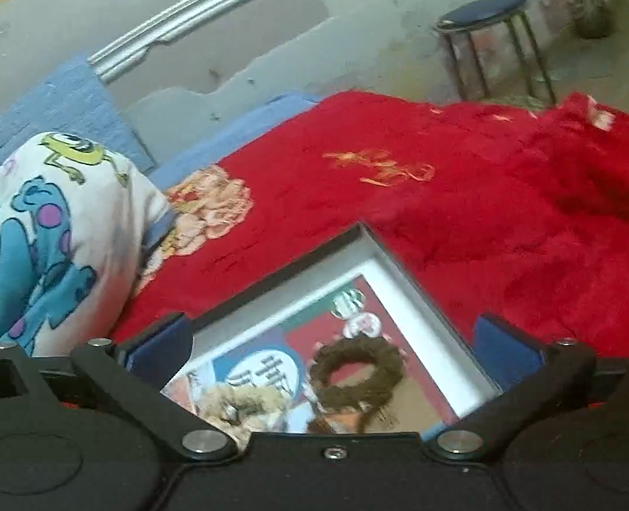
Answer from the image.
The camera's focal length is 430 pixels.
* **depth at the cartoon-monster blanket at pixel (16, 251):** 45 centimeters
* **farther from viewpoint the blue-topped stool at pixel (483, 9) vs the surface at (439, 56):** the surface at (439, 56)
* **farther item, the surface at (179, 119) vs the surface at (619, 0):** the surface at (619, 0)
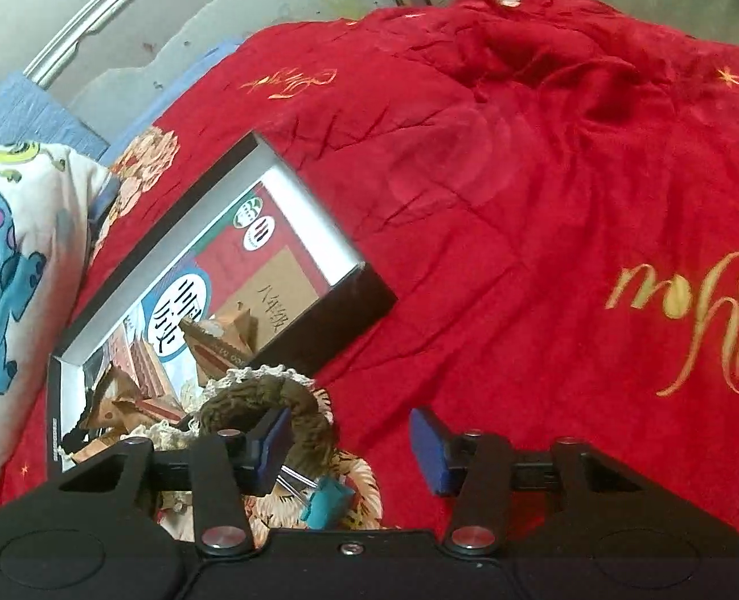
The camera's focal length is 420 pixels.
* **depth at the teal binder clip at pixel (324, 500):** 17 centimeters
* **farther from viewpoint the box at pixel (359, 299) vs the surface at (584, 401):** the box at pixel (359, 299)
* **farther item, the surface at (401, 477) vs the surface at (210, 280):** the surface at (210, 280)
